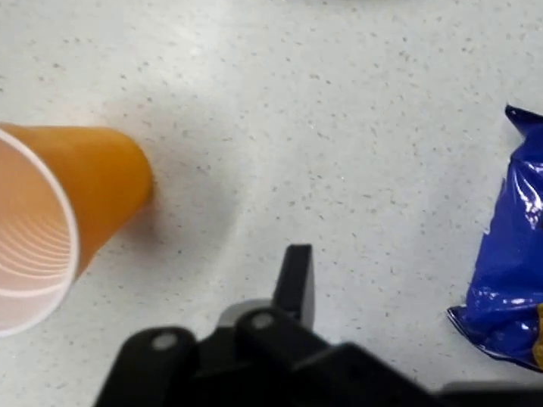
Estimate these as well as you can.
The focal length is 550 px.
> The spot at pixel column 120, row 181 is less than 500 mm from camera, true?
yes
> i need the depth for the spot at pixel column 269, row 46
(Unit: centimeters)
Somewhere near 31.6 cm.
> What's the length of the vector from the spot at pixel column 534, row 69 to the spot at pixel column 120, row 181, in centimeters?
About 23.2 cm apart.
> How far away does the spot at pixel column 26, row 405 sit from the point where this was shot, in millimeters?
Roughly 404 mm from the viewpoint.
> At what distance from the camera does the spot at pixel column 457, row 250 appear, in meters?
Looks like 0.325 m.
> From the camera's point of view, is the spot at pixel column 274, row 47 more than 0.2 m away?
yes
